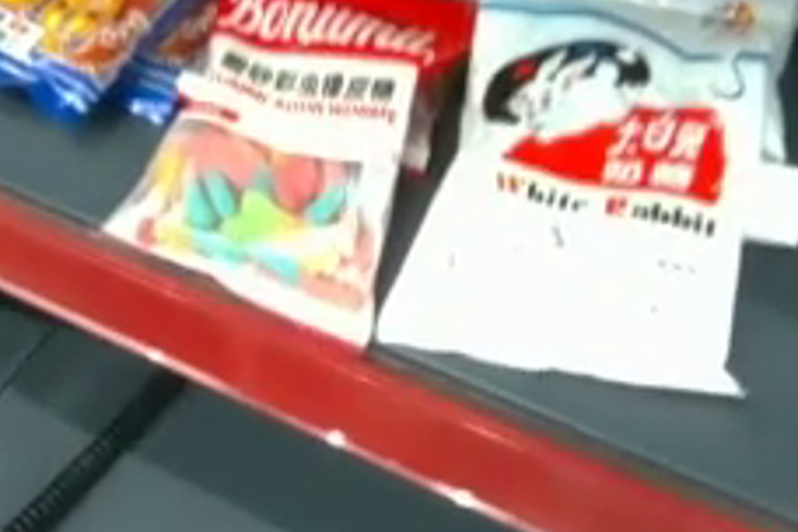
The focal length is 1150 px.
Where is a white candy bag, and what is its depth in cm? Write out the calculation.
Location: (614, 180)
Opposite edges: (462, 127), (790, 184)
Size in the image = √((790 − 462)² + (184 − 127)²) = 333 px
Real size ≈ 13.7 cm
Distance from the camera = focal length × real size ÷ size in the image = 1150 × 13.7 ÷ 333 = 47.3 cm
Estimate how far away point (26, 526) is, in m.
0.836
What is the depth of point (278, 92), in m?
0.527
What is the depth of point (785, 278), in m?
0.483
